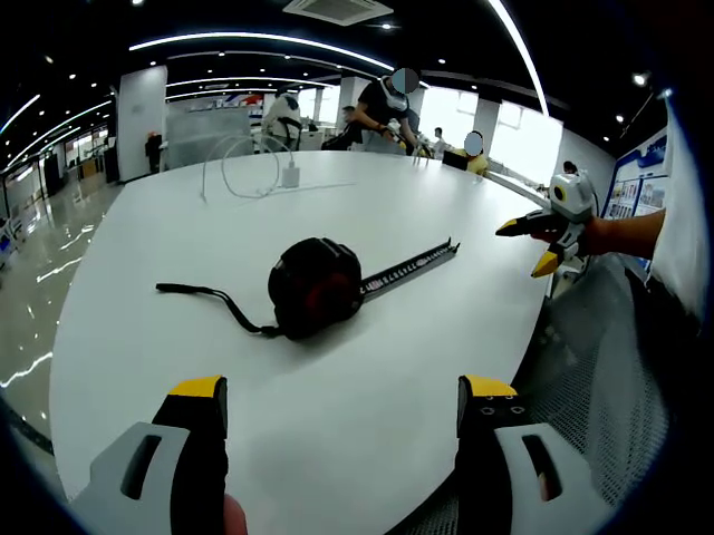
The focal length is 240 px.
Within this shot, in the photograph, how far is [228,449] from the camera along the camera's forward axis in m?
0.123

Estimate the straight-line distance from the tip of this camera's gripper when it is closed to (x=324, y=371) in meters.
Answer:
0.091

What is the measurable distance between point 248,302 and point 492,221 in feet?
2.397

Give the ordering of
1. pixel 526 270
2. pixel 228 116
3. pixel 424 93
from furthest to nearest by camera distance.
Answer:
pixel 424 93 > pixel 228 116 > pixel 526 270

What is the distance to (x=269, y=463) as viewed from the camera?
125 mm

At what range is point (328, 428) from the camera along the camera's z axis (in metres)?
0.158

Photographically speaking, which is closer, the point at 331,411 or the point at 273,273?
the point at 331,411

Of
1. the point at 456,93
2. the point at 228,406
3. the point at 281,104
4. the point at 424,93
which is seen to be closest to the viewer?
the point at 228,406

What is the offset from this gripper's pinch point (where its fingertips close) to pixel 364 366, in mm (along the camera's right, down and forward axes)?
(9, 31, 95)

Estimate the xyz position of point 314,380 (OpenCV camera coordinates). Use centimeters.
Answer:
(-3.2, 9.5, 18.8)

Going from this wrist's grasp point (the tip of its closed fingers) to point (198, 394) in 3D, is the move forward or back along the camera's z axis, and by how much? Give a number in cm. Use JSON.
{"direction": "back", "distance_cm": 3.7}

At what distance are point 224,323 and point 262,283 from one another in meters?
0.077

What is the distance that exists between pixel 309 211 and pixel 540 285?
514 millimetres

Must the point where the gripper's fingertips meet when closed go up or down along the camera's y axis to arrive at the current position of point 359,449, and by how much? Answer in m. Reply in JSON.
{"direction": "down", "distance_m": 0.081}

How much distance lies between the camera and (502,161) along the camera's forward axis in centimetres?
412.4

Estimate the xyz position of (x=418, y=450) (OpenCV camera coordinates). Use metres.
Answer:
(0.056, 0.147, 0.146)

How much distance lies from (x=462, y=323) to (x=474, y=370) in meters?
0.069

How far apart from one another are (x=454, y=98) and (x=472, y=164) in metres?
4.210

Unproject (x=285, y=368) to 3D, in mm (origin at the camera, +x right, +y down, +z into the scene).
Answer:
(-58, 86, 191)

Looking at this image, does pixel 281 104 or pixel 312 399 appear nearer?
pixel 312 399

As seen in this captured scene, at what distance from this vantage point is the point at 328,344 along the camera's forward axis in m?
0.221

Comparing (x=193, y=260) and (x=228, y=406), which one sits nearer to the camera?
(x=228, y=406)

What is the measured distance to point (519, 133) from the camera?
3553mm

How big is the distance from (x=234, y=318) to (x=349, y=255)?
0.139 meters

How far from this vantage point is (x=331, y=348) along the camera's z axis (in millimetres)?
218

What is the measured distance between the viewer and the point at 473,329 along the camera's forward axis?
26.1 centimetres

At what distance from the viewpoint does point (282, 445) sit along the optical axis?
0.456 feet
